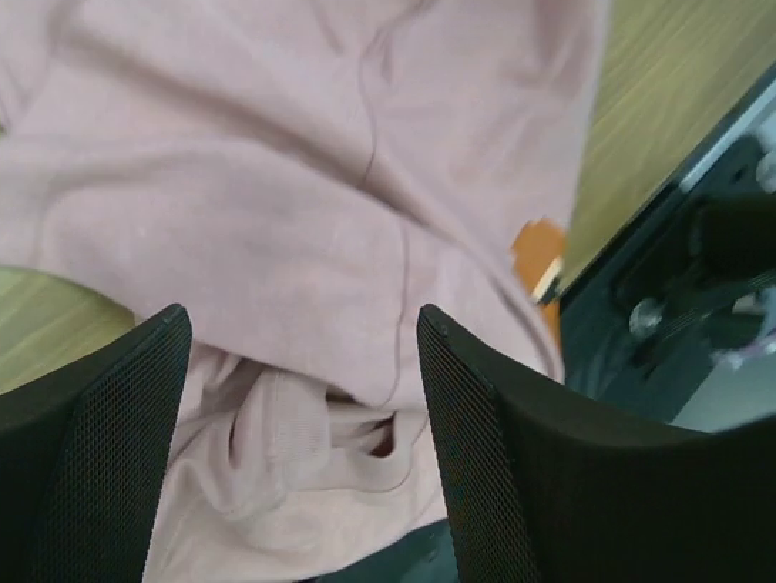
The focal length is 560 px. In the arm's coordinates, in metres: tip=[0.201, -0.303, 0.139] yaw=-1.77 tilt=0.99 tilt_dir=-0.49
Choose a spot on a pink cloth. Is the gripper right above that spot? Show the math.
Pink cloth: pixel (289, 119)
Spot straight below the gripper: (214, 302)
Error right in the picture ≈ 0.036 m
Error up in the picture ≈ 0.085 m
Picture right, in the arm's axes = (cos(yaw), sin(yaw)) = (cos(-1.77), sin(-1.77)) = (-0.198, -0.980)
Picture up, in the arm's axes = (-sin(yaw), cos(yaw)) = (0.980, -0.198)
Move = error right × picture right + error up × picture up = 0.036 × (-0.198, -0.980) + 0.085 × (0.980, -0.198) = (0.076, -0.052) m
Goal = tip + move = (0.201, -0.303) + (0.076, -0.052) = (0.277, -0.355) m
Length of the move = √(0.076² + (-0.052)²) = 0.092 m
Lined up (within 0.02 m)? 0.092 ≥ 0.02, so no
